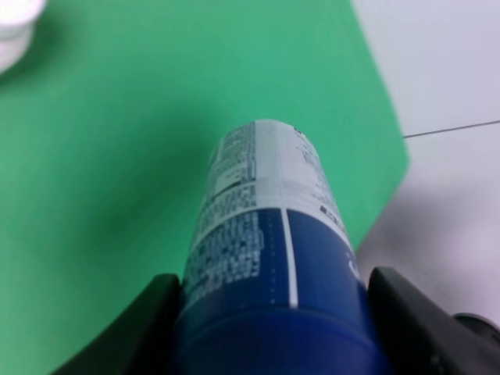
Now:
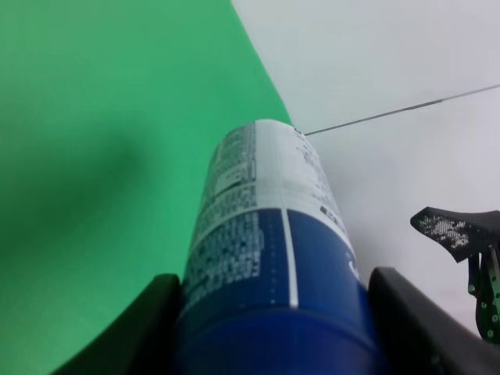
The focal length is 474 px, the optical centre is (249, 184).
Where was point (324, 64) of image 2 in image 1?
[433, 67]
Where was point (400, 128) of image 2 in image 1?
out of view
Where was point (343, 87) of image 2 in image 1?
[453, 92]
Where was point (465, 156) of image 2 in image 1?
out of view
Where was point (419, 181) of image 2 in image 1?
out of view
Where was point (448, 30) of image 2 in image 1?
out of view
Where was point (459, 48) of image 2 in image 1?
out of view
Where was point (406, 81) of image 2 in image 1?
out of view
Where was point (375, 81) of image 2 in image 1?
[491, 88]
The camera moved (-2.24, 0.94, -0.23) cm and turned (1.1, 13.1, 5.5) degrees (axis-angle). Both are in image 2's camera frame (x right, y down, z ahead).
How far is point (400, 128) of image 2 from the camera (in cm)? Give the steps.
Match in image 1: out of view, so can't triangulate
Depth by eye ≈ 57.9 cm
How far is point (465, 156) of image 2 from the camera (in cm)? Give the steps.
Match in image 1: out of view, so can't triangulate
Depth by eye ≈ 57.5 cm
